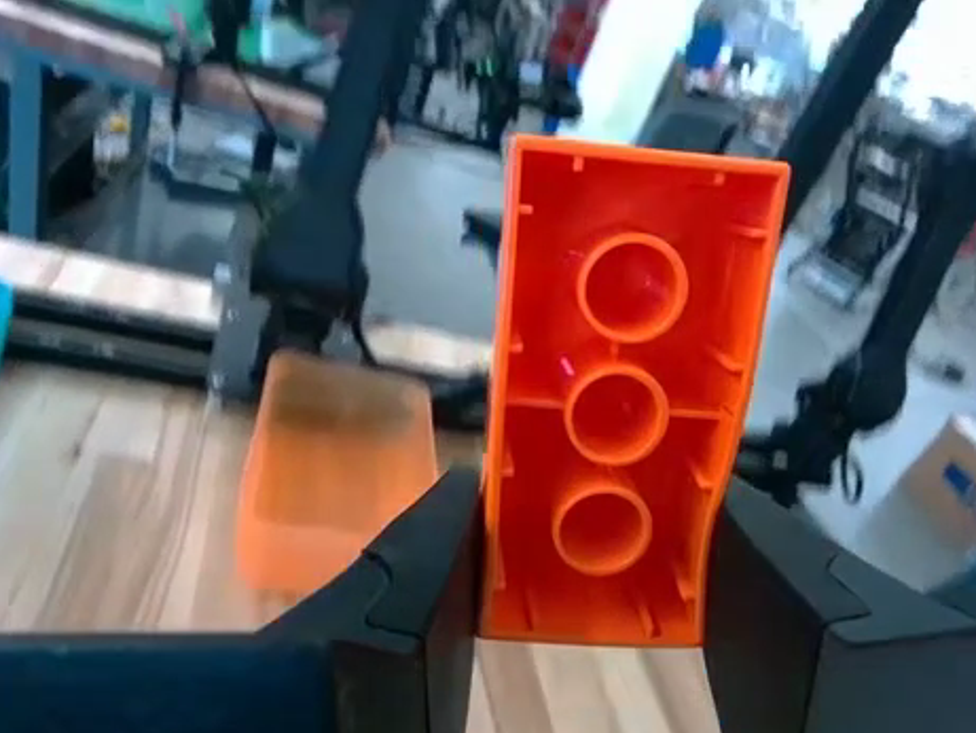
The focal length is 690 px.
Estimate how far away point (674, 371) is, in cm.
9.0
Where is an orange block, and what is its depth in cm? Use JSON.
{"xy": [631, 452], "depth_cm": 8.9}
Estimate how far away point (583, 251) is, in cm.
8.5
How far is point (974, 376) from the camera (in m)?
4.191
